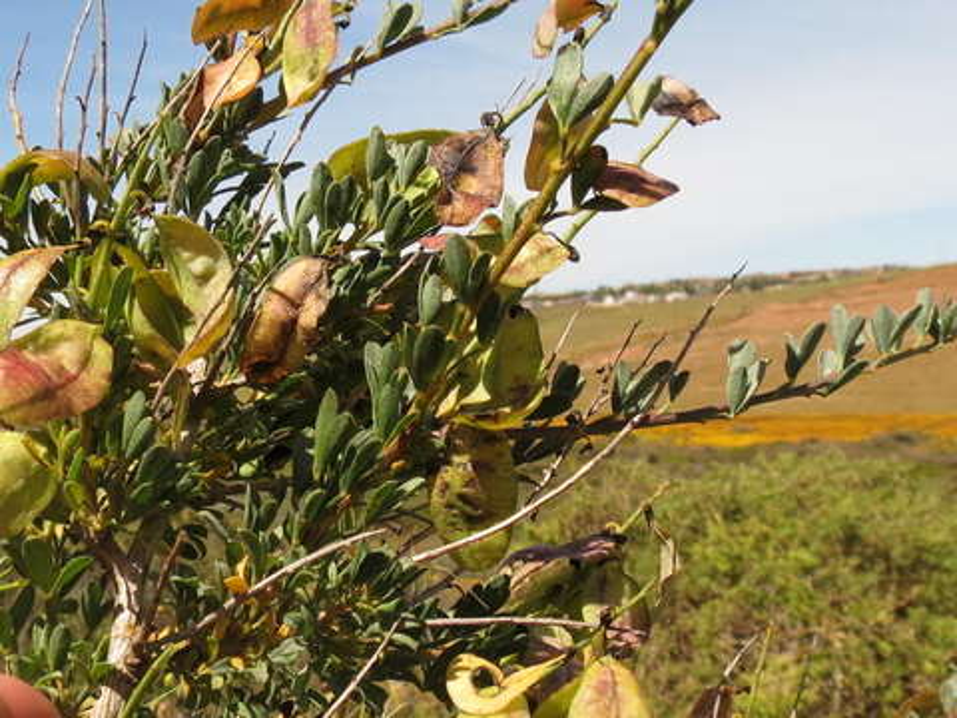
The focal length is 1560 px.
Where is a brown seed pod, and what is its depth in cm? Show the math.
Position in the image: (288, 322)
Edges: (256, 381), (319, 258)
Size in pixels = sqrt((319 - 256)**2 + (381 - 258)**2) = 138 px
Real size ~ 3.6 cm
Depth = focal length * real size / size in pixels = 1560 * 3.6 / 138 = 40.7 cm
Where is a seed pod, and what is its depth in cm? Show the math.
Position in the image: (475, 495)
Edges: (473, 569), (477, 429)
Size in pixels = sqrt((477 - 473)**2 + (569 - 429)**2) = 140 px
Real size ~ 3.7 cm
Depth = focal length * real size / size in pixels = 1560 * 3.7 / 140 = 41.2 cm
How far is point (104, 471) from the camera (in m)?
0.41
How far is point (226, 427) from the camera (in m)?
0.43
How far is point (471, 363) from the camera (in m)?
0.41
